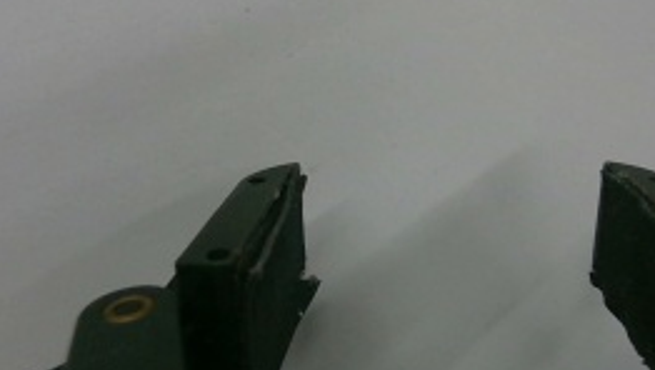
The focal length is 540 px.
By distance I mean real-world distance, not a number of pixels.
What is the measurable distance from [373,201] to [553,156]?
0.158ft

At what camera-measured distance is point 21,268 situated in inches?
4.55

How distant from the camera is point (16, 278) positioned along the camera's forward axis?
11.5 centimetres

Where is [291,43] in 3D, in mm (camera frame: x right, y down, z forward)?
(-9, -35, 137)

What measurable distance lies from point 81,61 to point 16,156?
0.025 m

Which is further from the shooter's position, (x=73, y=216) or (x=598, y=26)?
(x=598, y=26)

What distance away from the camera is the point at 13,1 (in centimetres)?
13.7

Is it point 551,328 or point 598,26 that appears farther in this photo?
point 598,26

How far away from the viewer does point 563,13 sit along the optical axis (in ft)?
0.480

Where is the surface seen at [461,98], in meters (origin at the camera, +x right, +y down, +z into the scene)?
(0.034, -0.022, 0.135)

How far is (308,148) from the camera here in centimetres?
12.8

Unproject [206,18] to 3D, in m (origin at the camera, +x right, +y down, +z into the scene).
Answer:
(-0.029, -0.041, 0.138)

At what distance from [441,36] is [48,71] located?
0.094m

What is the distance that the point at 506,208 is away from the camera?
0.126 m

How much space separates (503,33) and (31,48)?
0.116 m

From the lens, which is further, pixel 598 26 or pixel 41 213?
pixel 598 26

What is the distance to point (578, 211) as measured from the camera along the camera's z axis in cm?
12.8

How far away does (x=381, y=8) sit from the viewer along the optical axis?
14.3cm

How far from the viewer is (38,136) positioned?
125mm

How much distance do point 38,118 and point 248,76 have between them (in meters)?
0.045
